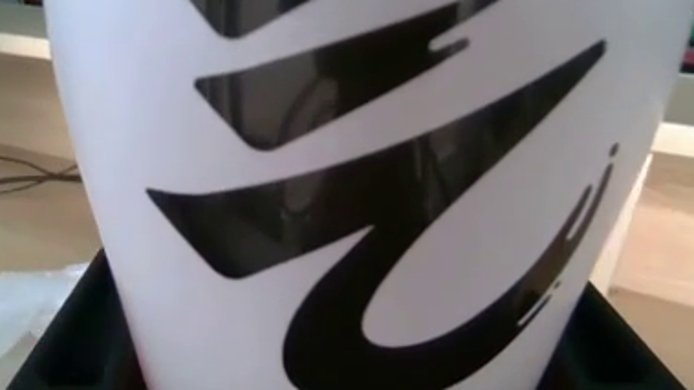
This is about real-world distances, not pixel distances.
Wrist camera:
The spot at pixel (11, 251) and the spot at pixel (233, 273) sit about 523 millimetres from each other.
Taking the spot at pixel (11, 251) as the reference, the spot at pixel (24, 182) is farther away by 121 millimetres.
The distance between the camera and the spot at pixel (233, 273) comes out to 61 millimetres.
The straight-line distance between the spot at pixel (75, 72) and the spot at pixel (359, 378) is 45 millimetres.
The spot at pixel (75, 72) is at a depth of 58 millimetres.
